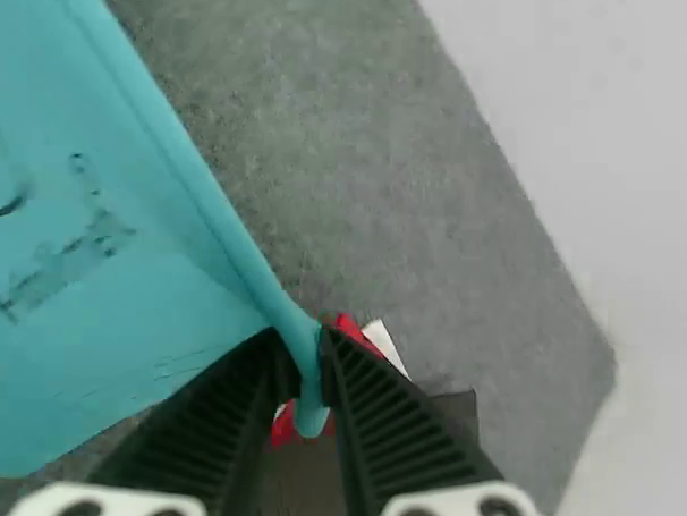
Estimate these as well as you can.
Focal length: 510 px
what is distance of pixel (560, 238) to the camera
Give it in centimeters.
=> 55.4 centimeters.
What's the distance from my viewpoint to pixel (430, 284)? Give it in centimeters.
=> 43.8 centimeters.
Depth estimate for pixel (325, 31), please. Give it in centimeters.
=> 38.1 centimeters.
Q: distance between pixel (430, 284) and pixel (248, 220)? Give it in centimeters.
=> 17.7 centimeters.
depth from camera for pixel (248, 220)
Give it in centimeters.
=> 33.7 centimeters.
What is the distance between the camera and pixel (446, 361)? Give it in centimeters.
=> 44.7 centimeters.
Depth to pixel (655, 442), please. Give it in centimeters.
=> 57.7 centimeters.
